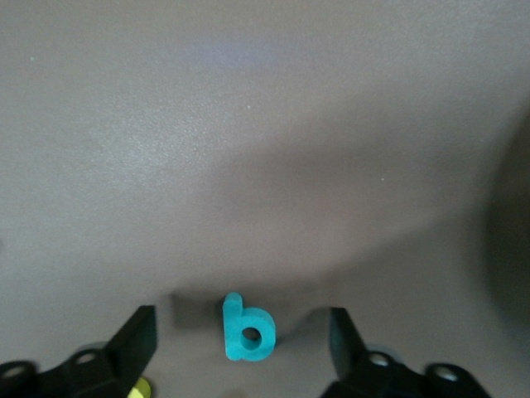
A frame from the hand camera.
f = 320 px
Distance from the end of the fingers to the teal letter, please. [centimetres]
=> 1.5 cm.
